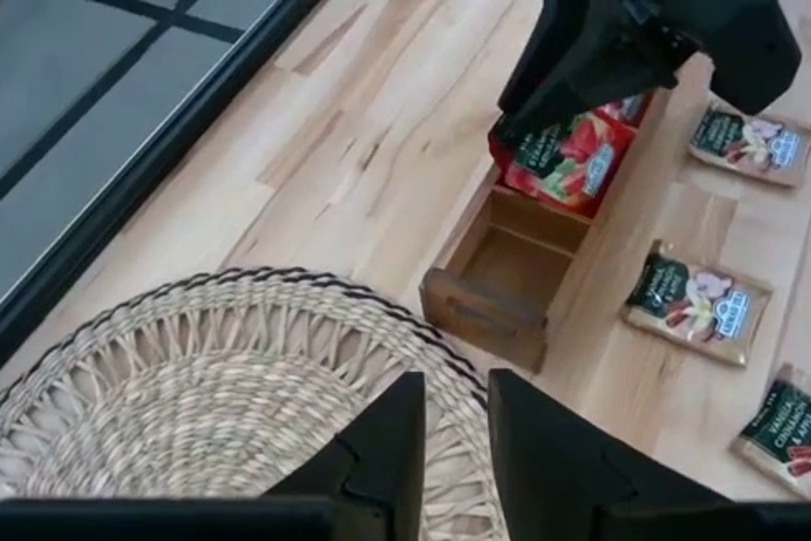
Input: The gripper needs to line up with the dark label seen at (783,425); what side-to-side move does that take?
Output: Right by 193 millimetres
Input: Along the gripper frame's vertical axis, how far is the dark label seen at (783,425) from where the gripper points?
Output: Down by 106 millimetres
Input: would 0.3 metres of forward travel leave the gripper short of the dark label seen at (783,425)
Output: No
